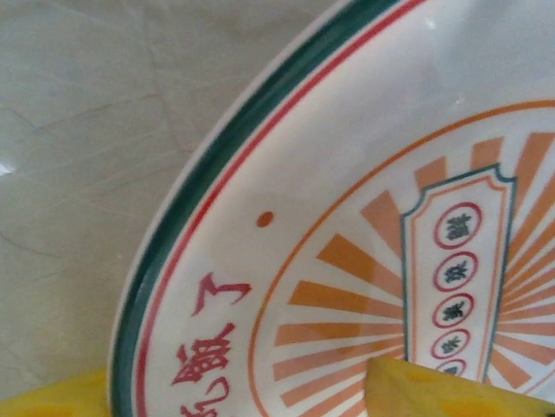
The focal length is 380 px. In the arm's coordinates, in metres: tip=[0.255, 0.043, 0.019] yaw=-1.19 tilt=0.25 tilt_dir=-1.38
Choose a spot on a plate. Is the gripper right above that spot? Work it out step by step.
Plate: at (370, 209)
Where the gripper would land: (254, 378)
Error right in the picture ≈ 0.024 m
Error up in the picture ≈ 0.042 m
Picture right, in the arm's axes = (cos(yaw), sin(yaw)) = (cos(-1.19), sin(-1.19)) = (0.372, -0.928)
Picture up, in the arm's axes = (-sin(yaw), cos(yaw)) = (0.928, 0.372)
Move = error right × picture right + error up × picture up = 0.024 × (0.372, -0.928) + 0.042 × (0.928, 0.372) = (0.048, -0.007) m
New position = tip + move = (0.255, 0.043) + (0.048, -0.007) = (0.303, 0.036) m
Distance to move = √(0.048² + (-0.007)²) = 0.049 m
Lined up (within 0.02 m)? 0.049 ≥ 0.02, so no
